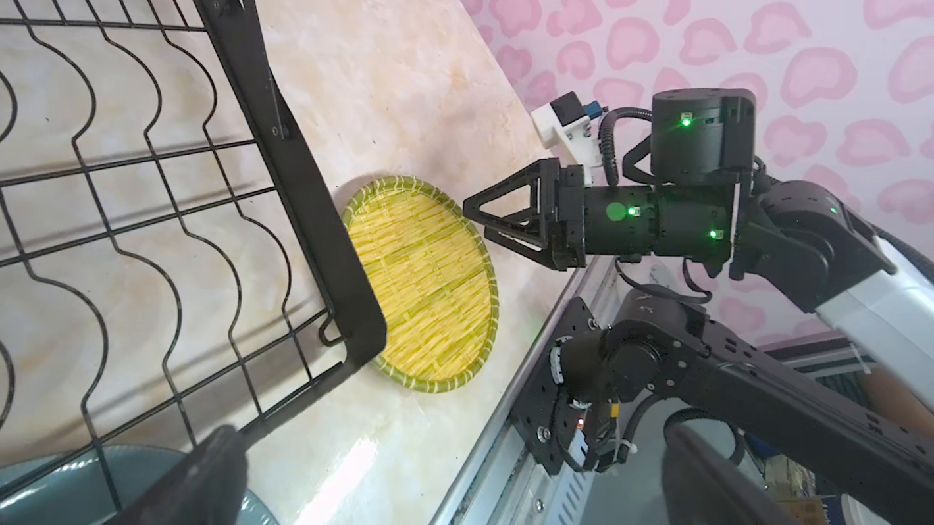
Between the dish rack at x=86, y=291 and the image centre, which has the smaller pixel x-coordinate, the object or the centre? Format: JSON
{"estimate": "the object"}
If a spotlight crossed the photo starting at the right edge, would it light the dish rack at x=86, y=291 before or after lighting the centre? Format: JSON
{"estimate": "after"}
If you guide a person sharing the camera's view toward the pale blue plate at x=60, y=507 by clock directions, with 12 straight ahead, is it closer to 3 o'clock or 9 o'clock? Format: JSON
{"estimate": "9 o'clock"}
Turned upside down by a half turn, would the image show the pale blue plate at x=60, y=507 in its right half? Format: JSON
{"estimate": "yes"}
